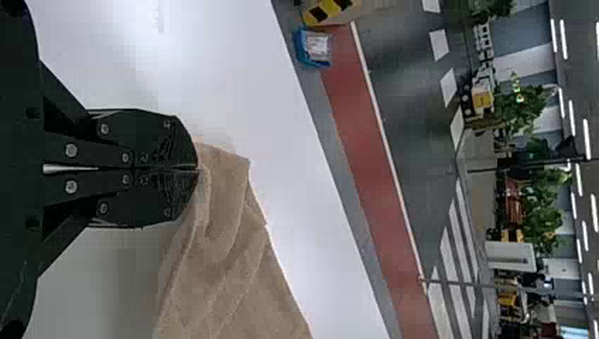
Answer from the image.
the point at (442,103) camera range (m):
5.899
direct distance the point at (218,221)–the point at (442,103) (m):
6.368
depth of the point at (86,290) (m):
0.279
